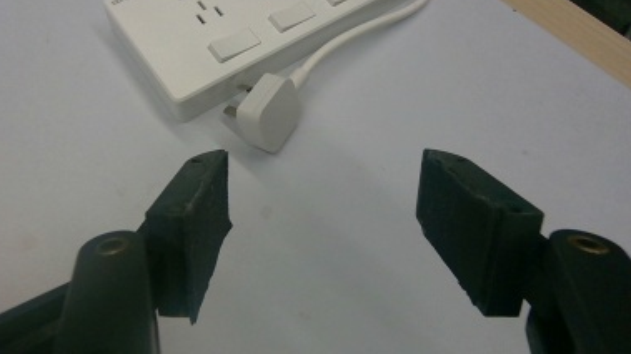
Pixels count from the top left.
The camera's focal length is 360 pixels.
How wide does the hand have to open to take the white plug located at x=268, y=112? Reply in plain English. Approximately 0.040 meters.
